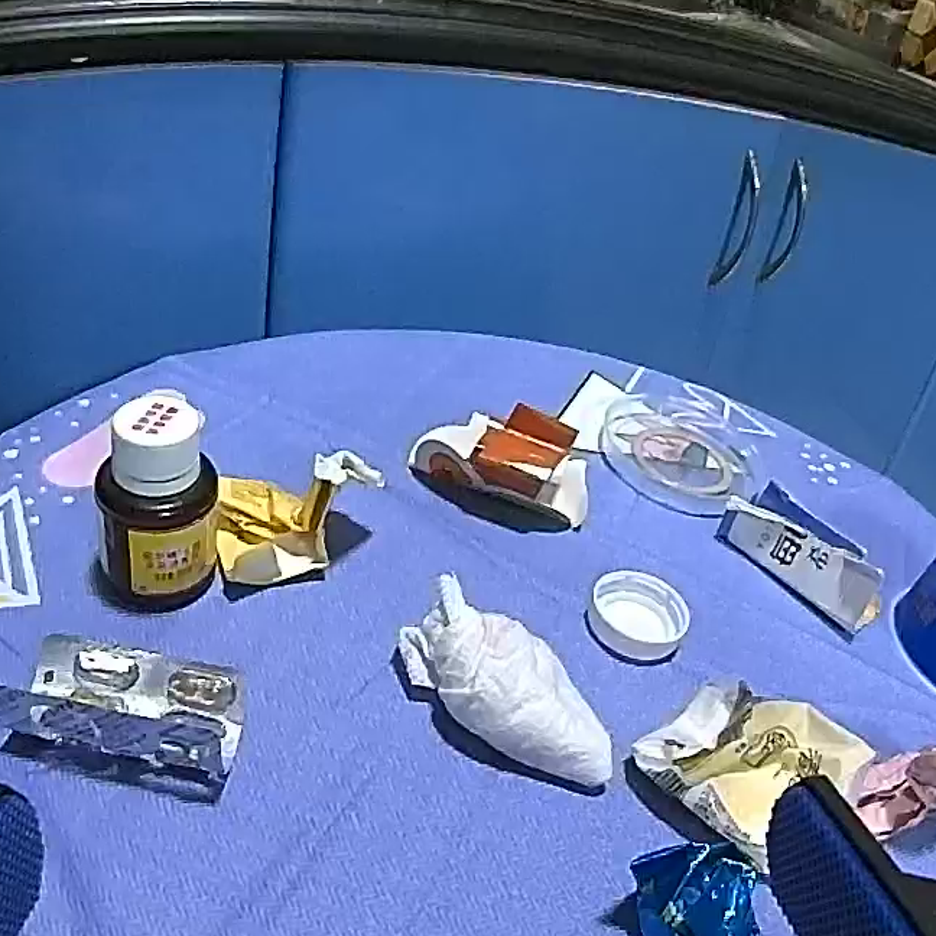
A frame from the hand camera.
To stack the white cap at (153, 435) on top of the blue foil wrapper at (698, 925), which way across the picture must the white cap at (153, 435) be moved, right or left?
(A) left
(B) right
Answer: B
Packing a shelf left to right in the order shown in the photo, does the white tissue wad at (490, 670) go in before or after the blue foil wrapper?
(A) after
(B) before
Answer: B
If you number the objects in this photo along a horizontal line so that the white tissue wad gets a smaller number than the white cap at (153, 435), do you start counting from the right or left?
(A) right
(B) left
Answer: A
